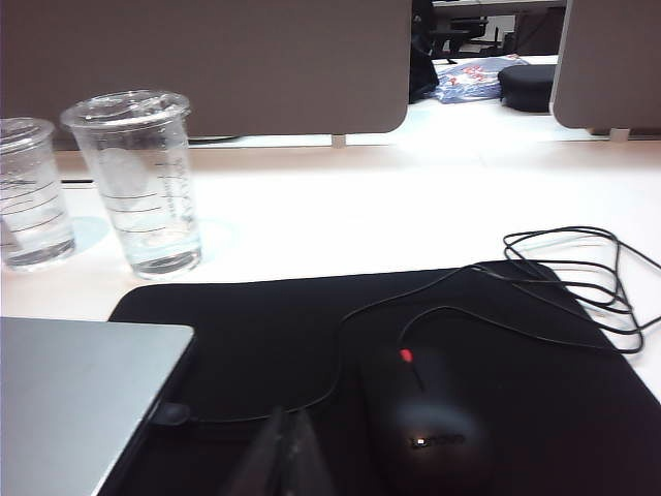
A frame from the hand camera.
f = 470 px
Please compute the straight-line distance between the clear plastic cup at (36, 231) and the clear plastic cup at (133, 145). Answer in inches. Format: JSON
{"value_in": 6.1}
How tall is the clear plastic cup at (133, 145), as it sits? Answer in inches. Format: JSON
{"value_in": 5.7}
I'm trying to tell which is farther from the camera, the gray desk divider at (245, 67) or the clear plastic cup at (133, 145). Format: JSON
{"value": "gray desk divider"}
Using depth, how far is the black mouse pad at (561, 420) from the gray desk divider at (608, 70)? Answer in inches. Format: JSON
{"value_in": 21.3}
